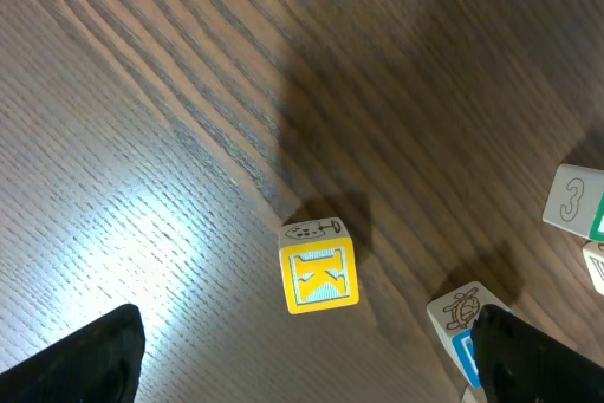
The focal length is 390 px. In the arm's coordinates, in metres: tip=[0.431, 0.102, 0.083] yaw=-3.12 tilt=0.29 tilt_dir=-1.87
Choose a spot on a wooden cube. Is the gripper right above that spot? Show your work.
Wooden cube: at (317, 254)
Going straight down, the gripper lands at: (288, 249)
Gap right in the image ≈ 0.012 m
Gap up in the image ≈ -0.002 m
Image right, in the arm's axes = (cos(yaw), sin(yaw)) = (cos(-3.12), sin(-3.12)) = (-1.000, -0.022)
Image up, in the arm's axes = (-sin(yaw), cos(yaw)) = (0.022, -1.000)
Move = gap right × image right + gap up × image up = 0.012 × (-1.000, -0.022) + (-0.002) × (0.022, -1.000) = (-0.012, 0.002) m
New position = tip + move = (0.431, 0.102) + (-0.012, 0.002) = (0.419, 0.104) m
Length of the move = √((-0.012)² + 0.002²) = 0.012 m
Lined up (within 0.02 m)? 0.012 < 0.02, so yes
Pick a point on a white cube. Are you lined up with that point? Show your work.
White cube: at (453, 310)
Going straight down, the gripper lands at: (288, 249)
Gap right in the image ≈ 0.080 m
Gap up in the image ≈ -0.038 m
Image right, in the arm's axes = (cos(yaw), sin(yaw)) = (cos(-3.12), sin(-3.12)) = (-1.000, -0.022)
Image up, in the arm's axes = (-sin(yaw), cos(yaw)) = (0.022, -1.000)
Move = gap right × image right + gap up × image up = 0.080 × (-1.000, -0.022) + (-0.038) × (0.022, -1.000) = (-0.081, 0.036) m
New position = tip + move = (0.431, 0.102) + (-0.081, 0.036) = (0.350, 0.138) m
Length of the move = √((-0.081)² + 0.036²) = 0.089 m
Lined up (within 0.02 m)? 0.089 ≥ 0.02, so no
